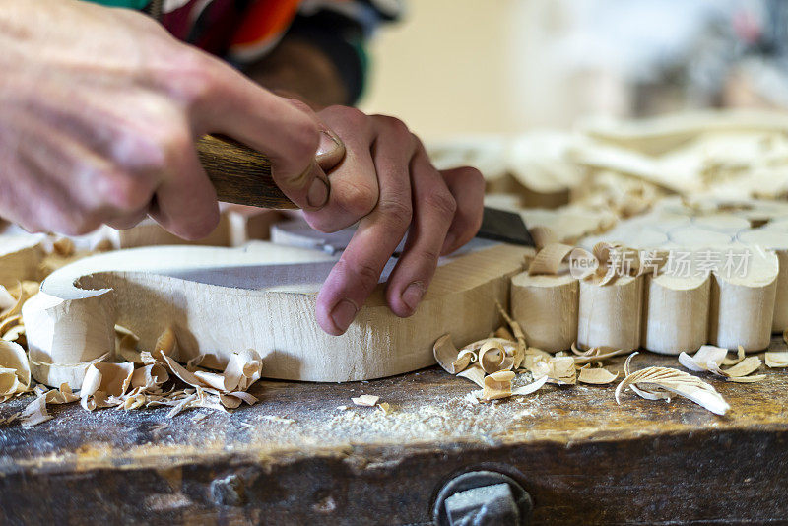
The chisel less wide than 0.01 m? Reply YES or NO.
Answer: NO
distance camera the curled wood shaving seen at (670, 384)
Roughly is fine.
Answer: 0.49 m
